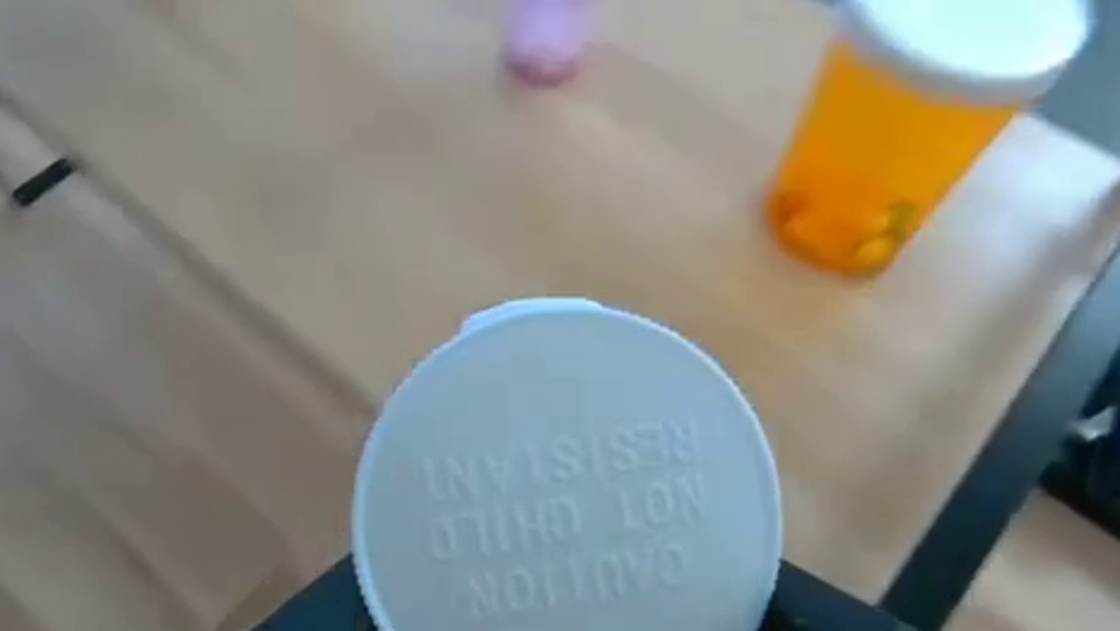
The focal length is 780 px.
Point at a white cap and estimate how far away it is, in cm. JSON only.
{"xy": [569, 494], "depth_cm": 7.9}
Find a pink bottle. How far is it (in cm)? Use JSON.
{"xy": [543, 30], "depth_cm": 21.4}
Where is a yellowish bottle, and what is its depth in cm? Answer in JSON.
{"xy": [942, 61], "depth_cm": 14.2}
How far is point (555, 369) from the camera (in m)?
0.081
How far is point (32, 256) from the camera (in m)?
0.379
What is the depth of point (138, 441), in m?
0.339
